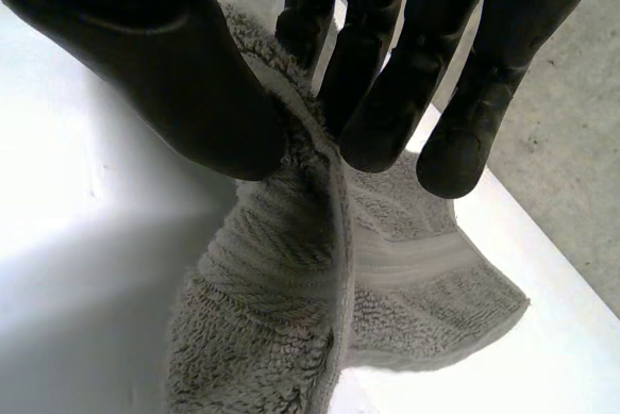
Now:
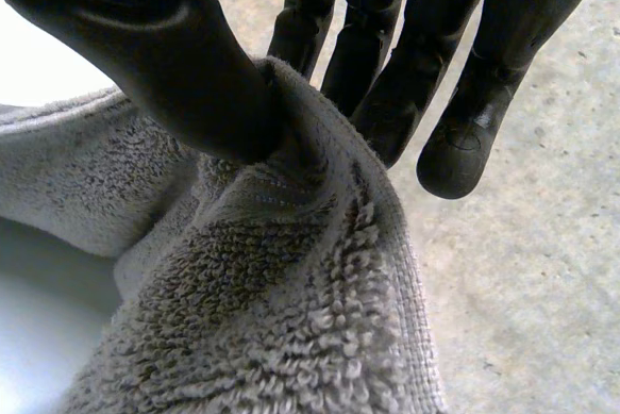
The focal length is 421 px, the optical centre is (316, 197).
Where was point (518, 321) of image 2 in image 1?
out of view
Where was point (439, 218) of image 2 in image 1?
[610, 70]
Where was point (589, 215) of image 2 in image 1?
out of view
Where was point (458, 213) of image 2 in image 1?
out of view
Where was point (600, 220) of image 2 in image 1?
out of view
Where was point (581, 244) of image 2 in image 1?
out of view
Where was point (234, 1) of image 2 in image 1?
out of view
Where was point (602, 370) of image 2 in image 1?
out of view
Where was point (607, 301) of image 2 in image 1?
out of view
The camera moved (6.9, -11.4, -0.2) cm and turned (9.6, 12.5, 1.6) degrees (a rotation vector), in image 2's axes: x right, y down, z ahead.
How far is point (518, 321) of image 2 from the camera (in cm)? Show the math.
Same point in image 1: out of view, so can't triangulate
Depth ≈ 62.9 cm
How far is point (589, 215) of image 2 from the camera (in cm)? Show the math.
Same point in image 1: out of view, so can't triangulate
Depth ≈ 59.2 cm
